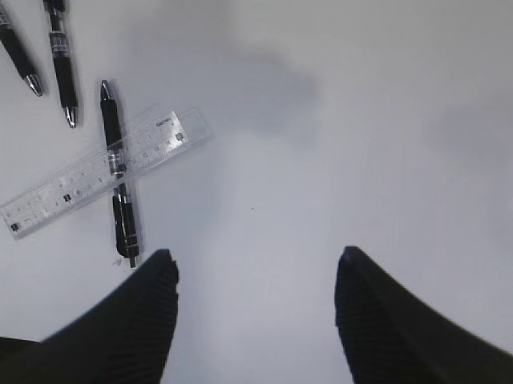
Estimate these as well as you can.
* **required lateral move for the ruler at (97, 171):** left
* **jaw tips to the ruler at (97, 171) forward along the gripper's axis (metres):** 0.183
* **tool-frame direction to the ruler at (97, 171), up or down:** down
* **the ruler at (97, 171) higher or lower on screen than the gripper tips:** higher
